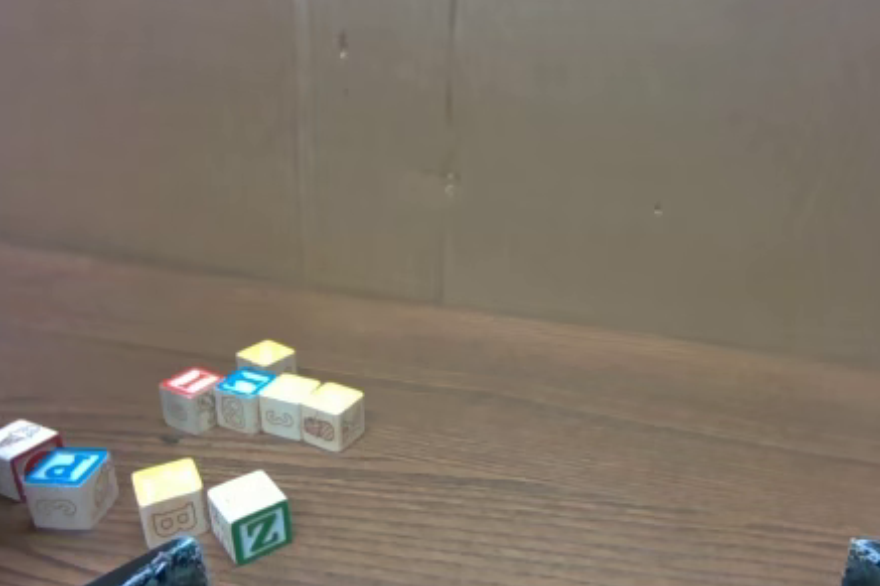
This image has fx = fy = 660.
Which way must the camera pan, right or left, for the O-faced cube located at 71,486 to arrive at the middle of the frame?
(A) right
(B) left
(B)
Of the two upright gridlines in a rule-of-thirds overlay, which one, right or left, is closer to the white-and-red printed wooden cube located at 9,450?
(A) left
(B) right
(A)
